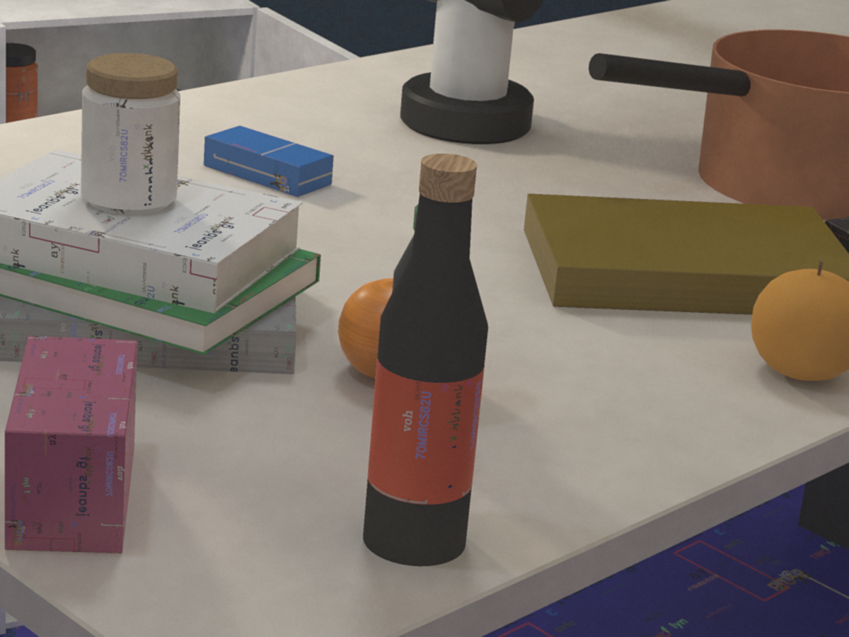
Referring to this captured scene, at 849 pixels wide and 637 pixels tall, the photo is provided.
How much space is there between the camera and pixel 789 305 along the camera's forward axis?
1.38 m

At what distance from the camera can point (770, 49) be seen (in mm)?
1863

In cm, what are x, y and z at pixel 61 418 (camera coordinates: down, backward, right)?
(5.5, -110.0, -20.0)

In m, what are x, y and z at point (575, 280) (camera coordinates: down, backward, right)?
(-0.028, -1.492, 0.113)

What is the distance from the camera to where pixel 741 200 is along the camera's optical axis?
1.75 meters

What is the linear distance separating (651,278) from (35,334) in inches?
18.18

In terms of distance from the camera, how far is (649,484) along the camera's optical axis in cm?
124.8

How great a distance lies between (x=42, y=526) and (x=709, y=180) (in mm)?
858

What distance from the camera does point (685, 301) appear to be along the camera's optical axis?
4.944 feet

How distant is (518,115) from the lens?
184.7cm

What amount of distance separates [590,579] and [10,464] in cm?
34.5

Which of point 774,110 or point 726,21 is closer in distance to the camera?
point 774,110

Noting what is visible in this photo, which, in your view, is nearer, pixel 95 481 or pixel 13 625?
pixel 95 481

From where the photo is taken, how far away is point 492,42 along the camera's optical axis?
1.83m

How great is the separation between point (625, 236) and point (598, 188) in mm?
206

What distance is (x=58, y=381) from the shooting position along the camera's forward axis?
114.2cm

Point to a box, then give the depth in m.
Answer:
(672, 251), 1.535 m

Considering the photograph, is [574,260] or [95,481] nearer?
[95,481]
